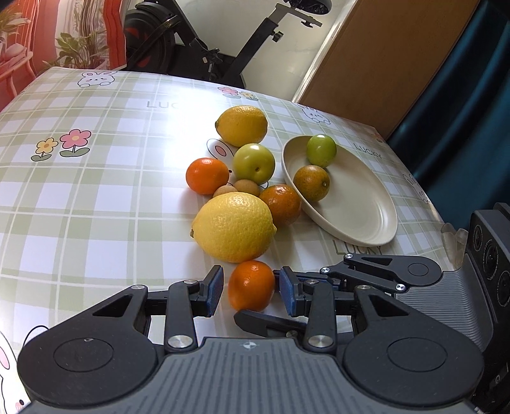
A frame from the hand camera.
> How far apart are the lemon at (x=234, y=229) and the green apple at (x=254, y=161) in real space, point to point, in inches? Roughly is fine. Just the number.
4
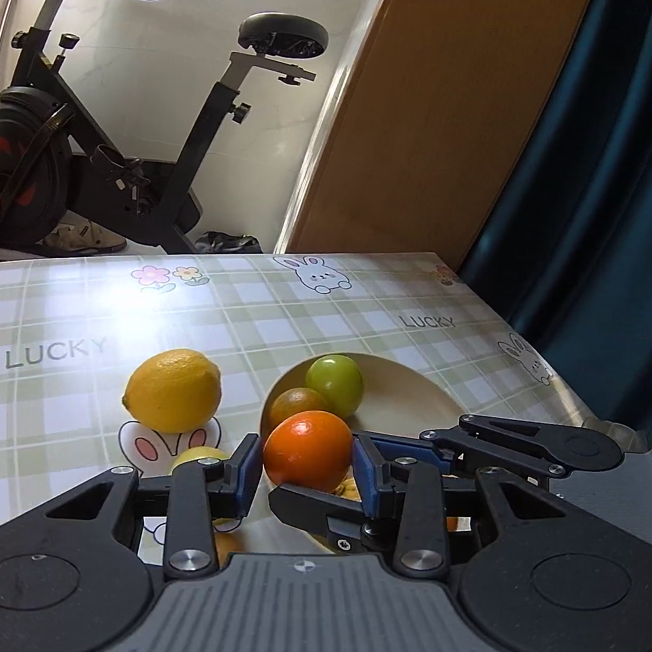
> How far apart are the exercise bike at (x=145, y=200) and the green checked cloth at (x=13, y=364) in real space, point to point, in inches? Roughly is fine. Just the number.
31
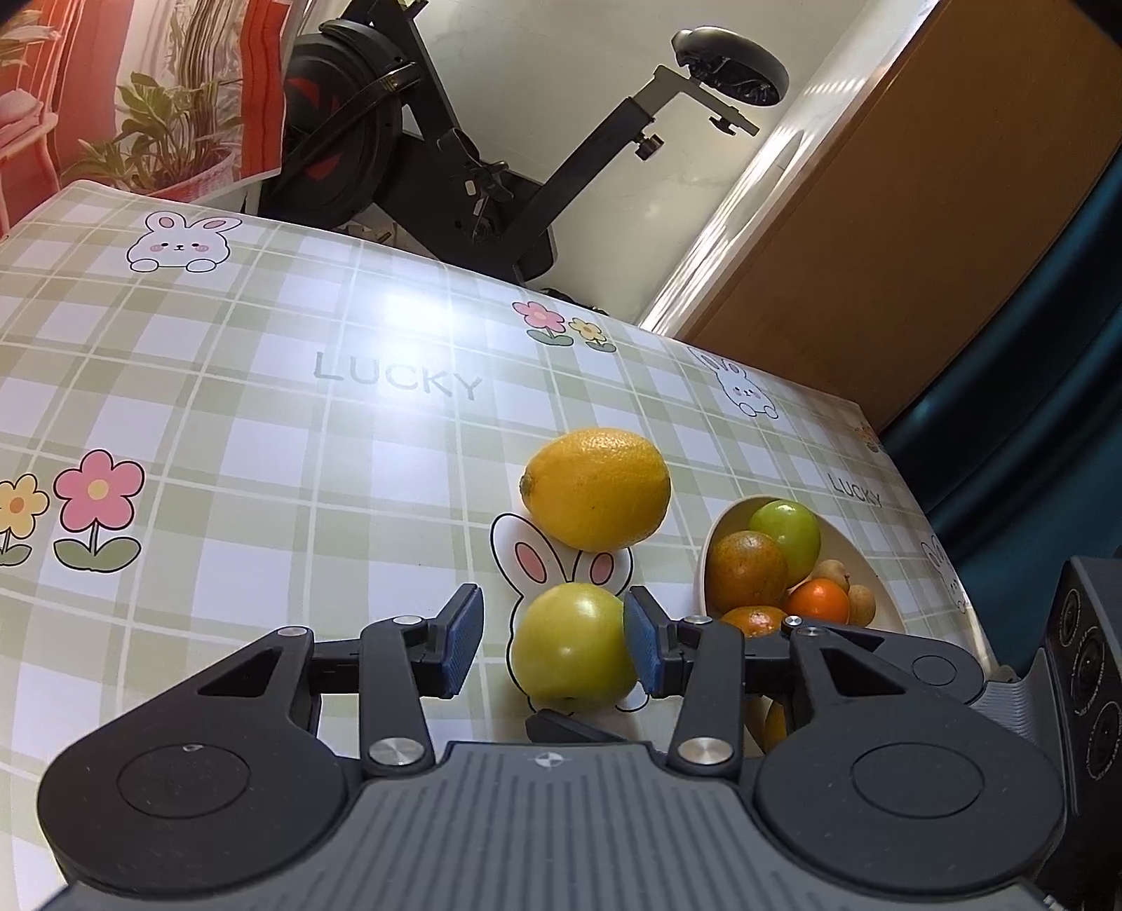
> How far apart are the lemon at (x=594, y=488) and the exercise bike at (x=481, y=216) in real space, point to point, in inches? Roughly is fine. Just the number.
33
